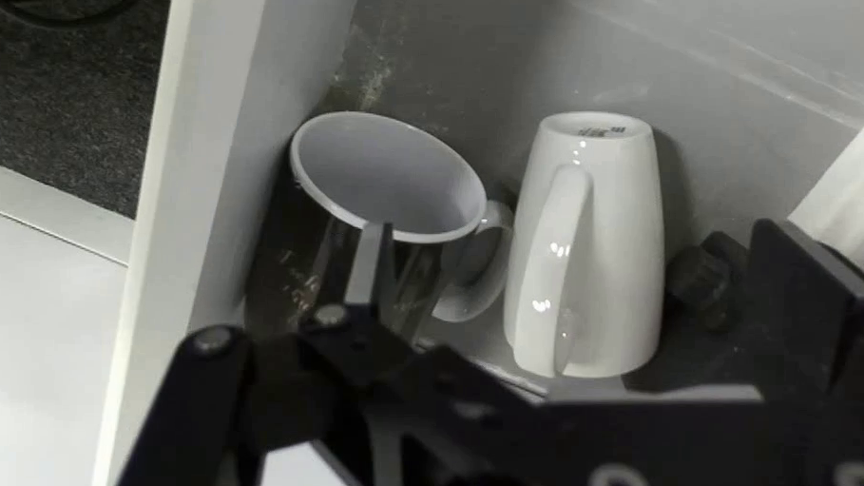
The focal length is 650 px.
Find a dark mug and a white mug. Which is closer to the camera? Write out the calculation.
Dark mug: pixel (371, 172), depth ≈ 30.1 cm
White mug: pixel (586, 258), depth ≈ 25.8 cm
Depths: 25.8 < 30.1
Answer: white mug
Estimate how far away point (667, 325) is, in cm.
29.2
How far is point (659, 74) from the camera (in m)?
0.286
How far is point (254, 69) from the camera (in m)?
0.186
